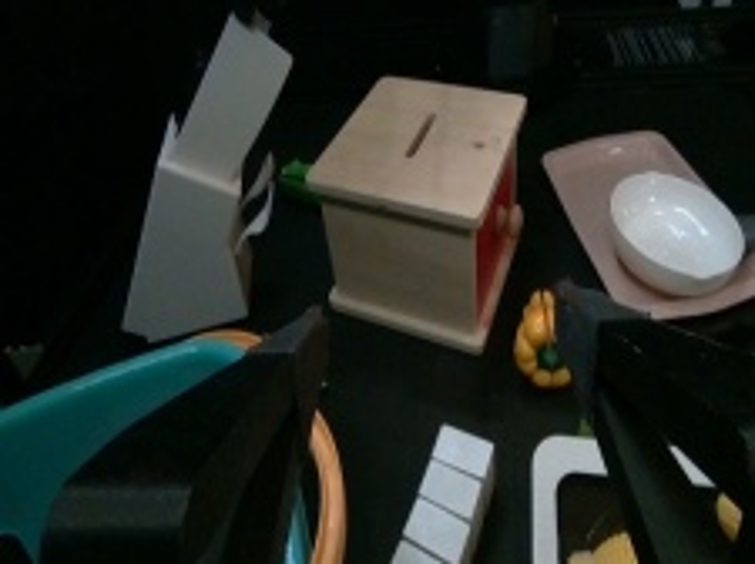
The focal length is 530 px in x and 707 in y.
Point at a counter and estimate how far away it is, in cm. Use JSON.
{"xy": [565, 109], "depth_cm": 61.1}
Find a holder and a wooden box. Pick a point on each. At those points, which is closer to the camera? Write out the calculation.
Holder: pixel (192, 253), depth ≈ 39.2 cm
Wooden box: pixel (421, 206), depth ≈ 35.2 cm
Compare the depths: 35.2 < 39.2
Closer: wooden box
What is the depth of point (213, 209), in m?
0.377
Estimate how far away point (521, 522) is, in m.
0.317
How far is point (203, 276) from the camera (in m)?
0.401
